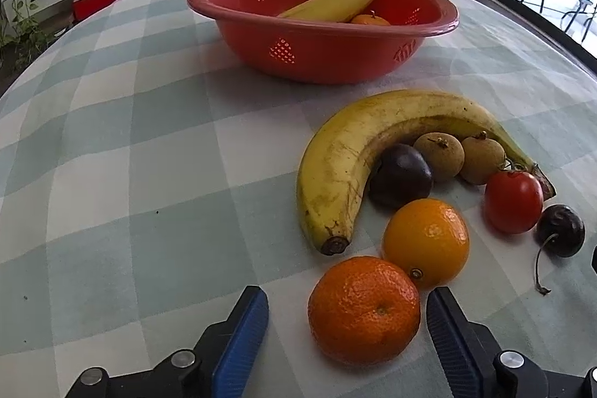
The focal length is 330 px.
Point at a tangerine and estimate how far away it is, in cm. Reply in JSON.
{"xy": [363, 311], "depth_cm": 9.8}
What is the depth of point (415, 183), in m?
0.148
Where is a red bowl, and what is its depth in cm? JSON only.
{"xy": [314, 52], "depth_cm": 16.8}
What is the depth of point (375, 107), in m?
0.163
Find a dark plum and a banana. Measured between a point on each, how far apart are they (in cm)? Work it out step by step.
Dark plum: pixel (400, 183), depth ≈ 14.7 cm
Banana: pixel (351, 149), depth ≈ 14.4 cm
Difference across the image ≈ 2.7 cm
Depth difference = 14.7 − 14.4 = 0.3 cm
Distance = √(difference across the image² + depth difference²) = √(2.7² + 0.3²) = 2.7 cm
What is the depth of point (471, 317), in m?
0.132
